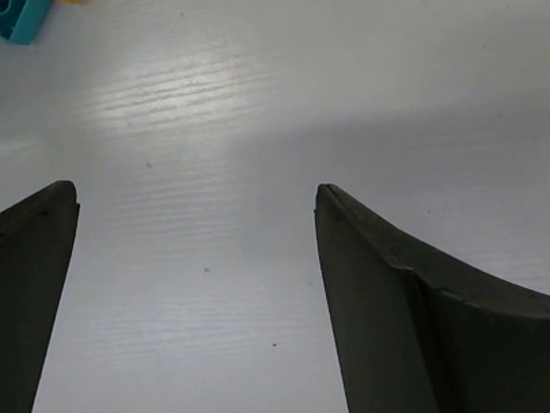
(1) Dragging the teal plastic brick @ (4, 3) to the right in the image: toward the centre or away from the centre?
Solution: Toward the centre
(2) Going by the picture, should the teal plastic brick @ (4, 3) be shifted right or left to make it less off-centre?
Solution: Right
